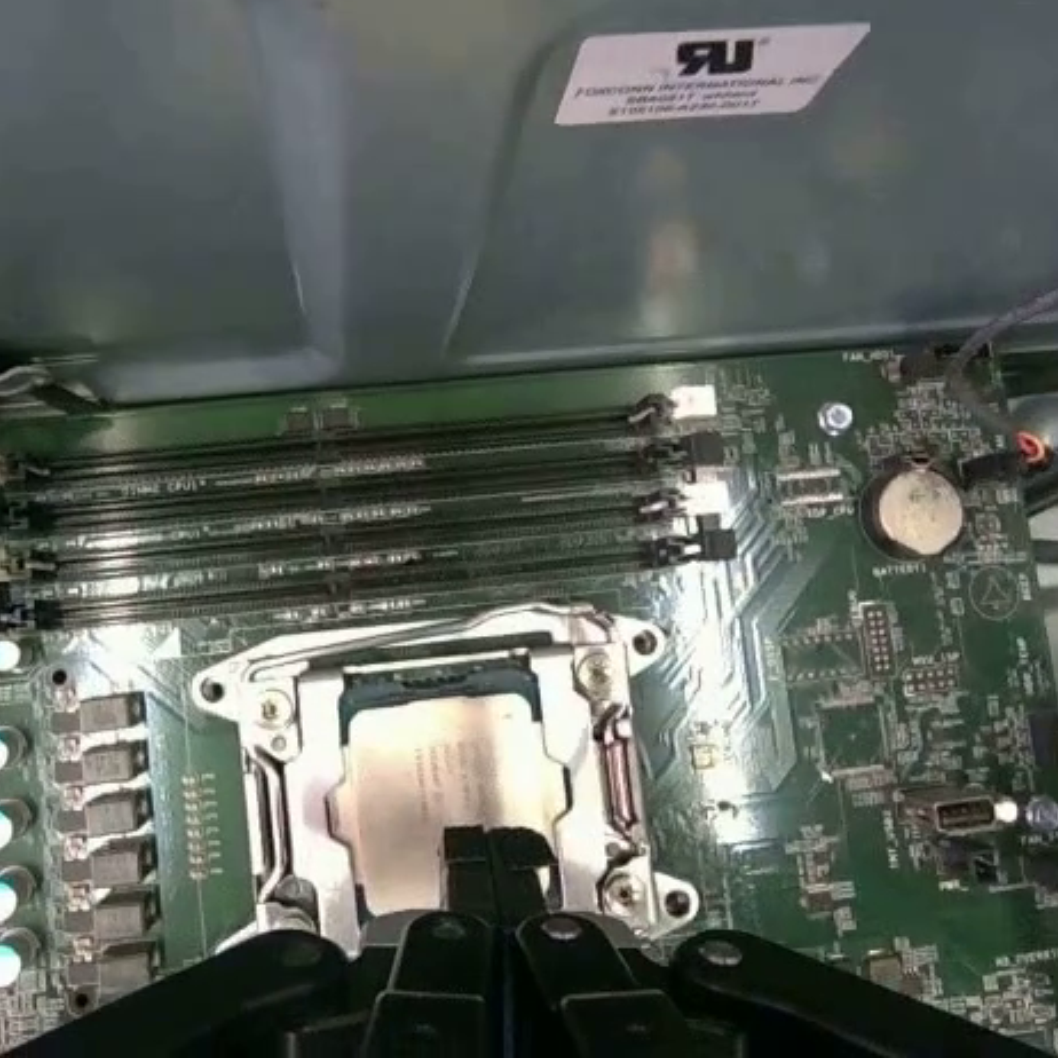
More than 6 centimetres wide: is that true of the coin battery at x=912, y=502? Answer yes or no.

No

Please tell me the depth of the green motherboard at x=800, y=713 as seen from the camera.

I'd say 20.2 centimetres.

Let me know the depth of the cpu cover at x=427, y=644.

Approximately 19.5 centimetres.

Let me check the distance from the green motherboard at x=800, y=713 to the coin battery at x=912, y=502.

My estimate is 5.4 centimetres.

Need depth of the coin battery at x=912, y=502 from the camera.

20.3 centimetres, roughly.

